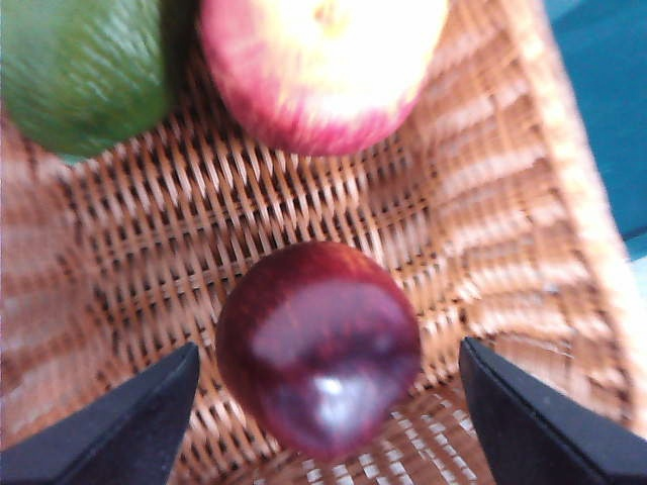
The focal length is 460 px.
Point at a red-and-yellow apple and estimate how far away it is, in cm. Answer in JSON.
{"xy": [318, 66], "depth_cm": 12.0}
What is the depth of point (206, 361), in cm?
17.8
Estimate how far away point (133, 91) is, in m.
0.136
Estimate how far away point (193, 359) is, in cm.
11.9
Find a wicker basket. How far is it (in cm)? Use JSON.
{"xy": [485, 193], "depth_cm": 16.4}
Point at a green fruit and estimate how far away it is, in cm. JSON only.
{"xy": [82, 71], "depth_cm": 12.7}
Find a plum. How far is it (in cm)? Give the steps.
Pixel: (318, 347)
Edges: (258, 425), (378, 265)
Size in pixels = √((378 - 258)² + (425 - 265)²) = 200 px
Real size ≈ 5.7 cm
Distance = focal length · real size / size in pixels = 460 · 5.7 / 200 = 13.1 cm
